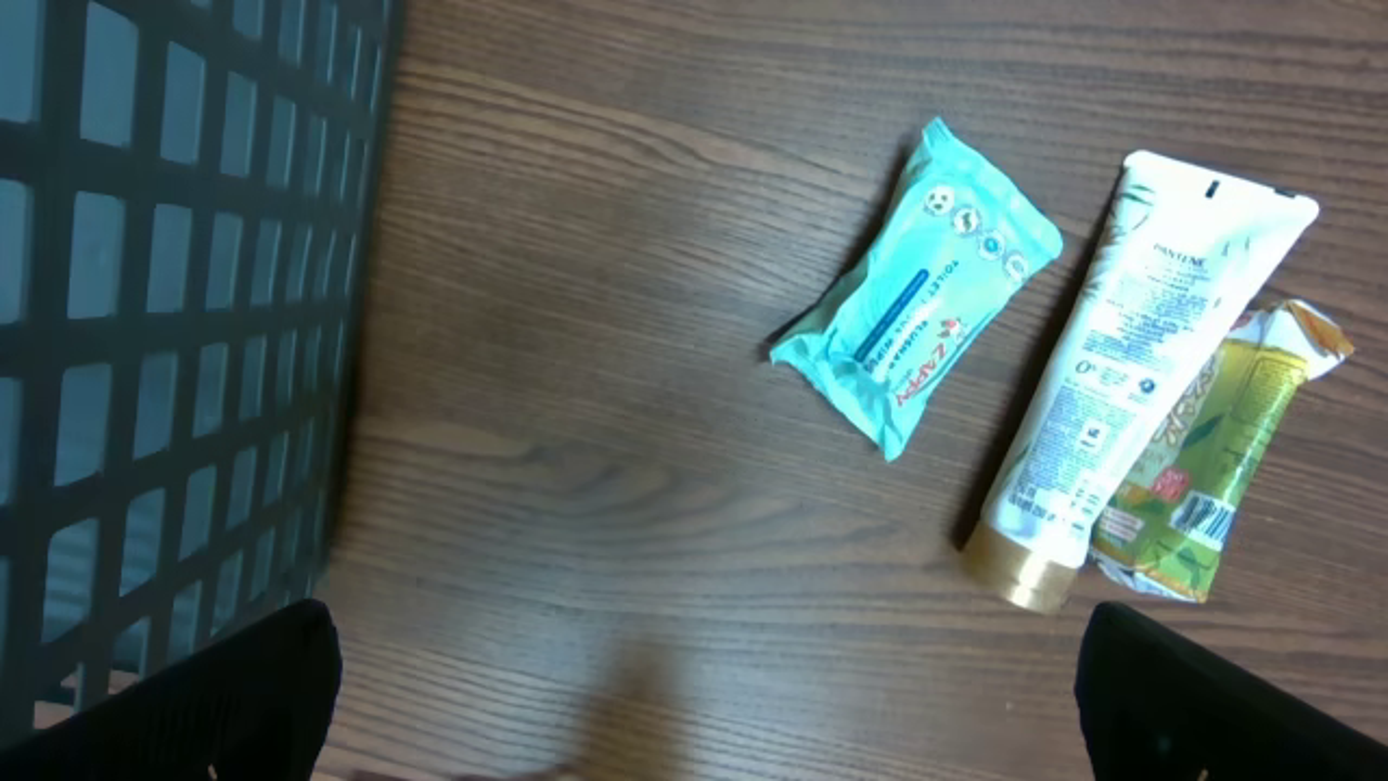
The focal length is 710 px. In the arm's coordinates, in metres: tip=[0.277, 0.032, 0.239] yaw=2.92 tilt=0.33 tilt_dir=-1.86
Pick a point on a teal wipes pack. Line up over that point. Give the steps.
Teal wipes pack: at (875, 346)
Where the gripper would land: (682, 396)
Offset right in the picture ~ 0.084 m
Offset up in the picture ~ 0.028 m
Picture right, in the arm's axes = (cos(yaw), sin(yaw)) = (cos(2.92), sin(2.92)) = (-0.976, 0.220)
Picture up, in the arm's axes = (-sin(yaw), cos(yaw)) = (-0.220, -0.976)
Move = offset right * picture right + offset up * picture up = 0.084 * (-0.976, 0.220) + 0.028 * (-0.220, -0.976) = (-0.088, -0.009) m
Target = tip + move = (0.277, 0.032) + (-0.088, -0.009) = (0.189, 0.023) m
Length of the move = sqrt((-0.088)**2 + (-0.009)**2) = 0.088 m
Lined up to begin with (within 0.02 m)? 0.088 >= 0.02, so no
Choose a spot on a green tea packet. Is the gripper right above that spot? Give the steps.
Green tea packet: at (1163, 528)
Where the gripper would land: (682, 396)
Offset right in the picture ~ 0.209 m
Offset up in the picture ~ -0.047 m
Picture right, in the arm's axes = (cos(yaw), sin(yaw)) = (cos(2.92), sin(2.92)) = (-0.976, 0.220)
Picture up, in the arm's axes = (-sin(yaw), cos(yaw)) = (-0.220, -0.976)
Move = offset right * picture right + offset up * picture up = 0.209 * (-0.976, 0.220) + (-0.047) * (-0.220, -0.976) = (-0.194, 0.092) m
Target = tip + move = (0.277, 0.032) + (-0.194, 0.092) = (0.083, 0.124) m
Length of the move = sqrt((-0.194)**2 + 0.092**2) = 0.215 m
Lined up (within 0.02 m)? 0.215 >= 0.02, so no
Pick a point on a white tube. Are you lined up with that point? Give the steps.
White tube: at (1202, 231)
Where the gripper would land: (682, 396)
Offset right in the picture ~ 0.229 m
Offset up in the picture ~ 0.081 m
Picture right, in the arm's axes = (cos(yaw), sin(yaw)) = (cos(2.92), sin(2.92)) = (-0.976, 0.220)
Picture up, in the arm's axes = (-sin(yaw), cos(yaw)) = (-0.220, -0.976)
Move = offset right * picture right + offset up * picture up = 0.229 * (-0.976, 0.220) + 0.081 * (-0.220, -0.976) = (-0.241, -0.029) m
Target = tip + move = (0.277, 0.032) + (-0.241, -0.029) = (0.036, 0.003) m
Length of the move = sqrt((-0.241)**2 + (-0.029)**2) = 0.243 m
Lined up (within 0.02 m)? 0.243 >= 0.02, so no
